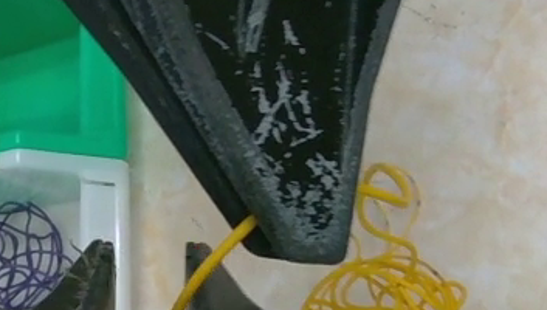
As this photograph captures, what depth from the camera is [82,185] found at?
1.224 feet

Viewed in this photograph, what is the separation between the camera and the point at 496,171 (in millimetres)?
354

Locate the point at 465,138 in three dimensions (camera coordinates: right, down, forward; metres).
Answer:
(0.095, -0.008, 0.363)

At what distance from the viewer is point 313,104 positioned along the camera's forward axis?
0.345 ft

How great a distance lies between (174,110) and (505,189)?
0.279m

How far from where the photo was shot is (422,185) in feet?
1.192

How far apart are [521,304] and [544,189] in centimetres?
5.6

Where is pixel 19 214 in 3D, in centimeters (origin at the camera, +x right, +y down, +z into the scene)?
(-16.8, 3.9, 42.0)

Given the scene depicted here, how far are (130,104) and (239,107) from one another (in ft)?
1.144

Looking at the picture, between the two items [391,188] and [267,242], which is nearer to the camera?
[267,242]

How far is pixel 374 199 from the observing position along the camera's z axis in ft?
1.203

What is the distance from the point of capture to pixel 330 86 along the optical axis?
0.351 ft

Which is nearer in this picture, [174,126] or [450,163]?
[174,126]

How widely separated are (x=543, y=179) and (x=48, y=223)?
0.283m

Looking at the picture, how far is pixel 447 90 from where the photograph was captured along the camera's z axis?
374 mm

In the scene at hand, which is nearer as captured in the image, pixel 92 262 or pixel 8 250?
pixel 92 262

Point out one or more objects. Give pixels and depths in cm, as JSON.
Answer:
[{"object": "white bin", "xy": [101, 199], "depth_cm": 37.4}]

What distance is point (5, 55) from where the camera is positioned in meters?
0.474
